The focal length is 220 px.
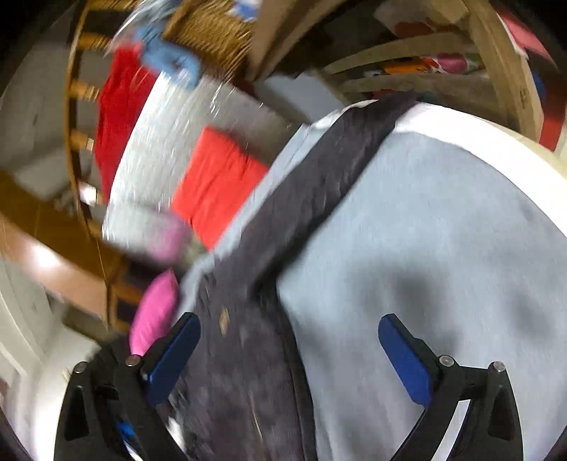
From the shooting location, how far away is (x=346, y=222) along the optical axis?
240 mm

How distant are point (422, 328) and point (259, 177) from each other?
0.699 metres

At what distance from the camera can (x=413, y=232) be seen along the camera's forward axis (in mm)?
164

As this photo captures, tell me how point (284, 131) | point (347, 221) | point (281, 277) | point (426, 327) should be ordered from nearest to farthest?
point (426, 327) < point (347, 221) < point (281, 277) < point (284, 131)

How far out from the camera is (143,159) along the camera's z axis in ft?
2.436

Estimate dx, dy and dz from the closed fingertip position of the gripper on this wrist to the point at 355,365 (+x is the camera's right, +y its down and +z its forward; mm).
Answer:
(58, 65, 33)

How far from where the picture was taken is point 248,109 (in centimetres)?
75.5

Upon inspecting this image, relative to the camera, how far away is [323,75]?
63.8cm

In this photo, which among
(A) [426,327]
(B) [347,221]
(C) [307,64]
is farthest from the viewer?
(C) [307,64]

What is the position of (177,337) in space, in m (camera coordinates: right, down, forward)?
(-0.049, 0.040, 0.082)

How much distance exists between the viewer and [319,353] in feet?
0.655

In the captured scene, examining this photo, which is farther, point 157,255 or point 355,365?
point 157,255

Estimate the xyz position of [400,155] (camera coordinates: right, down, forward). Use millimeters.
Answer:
(125, -101, 202)

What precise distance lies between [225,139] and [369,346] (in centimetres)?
85.8

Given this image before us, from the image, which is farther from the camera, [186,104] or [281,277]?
[186,104]

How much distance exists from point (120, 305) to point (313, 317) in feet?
3.833

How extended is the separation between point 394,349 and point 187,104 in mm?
960

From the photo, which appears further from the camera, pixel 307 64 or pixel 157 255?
pixel 157 255

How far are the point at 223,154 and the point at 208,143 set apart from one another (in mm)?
92

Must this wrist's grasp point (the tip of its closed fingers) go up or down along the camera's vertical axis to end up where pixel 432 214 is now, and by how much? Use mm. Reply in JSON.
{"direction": "up", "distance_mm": 64}

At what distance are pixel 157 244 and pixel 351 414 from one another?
44.68 inches

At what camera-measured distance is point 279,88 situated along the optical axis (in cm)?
73.2

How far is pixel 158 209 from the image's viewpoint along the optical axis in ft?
2.952

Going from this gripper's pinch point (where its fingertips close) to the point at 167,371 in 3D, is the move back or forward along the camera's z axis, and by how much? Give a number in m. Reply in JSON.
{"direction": "back", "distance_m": 0.061}

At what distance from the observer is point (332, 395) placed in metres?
0.164

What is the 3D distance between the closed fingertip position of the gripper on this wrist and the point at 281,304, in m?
0.159

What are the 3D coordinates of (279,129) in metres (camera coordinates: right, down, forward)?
(-0.030, -0.499, 0.837)
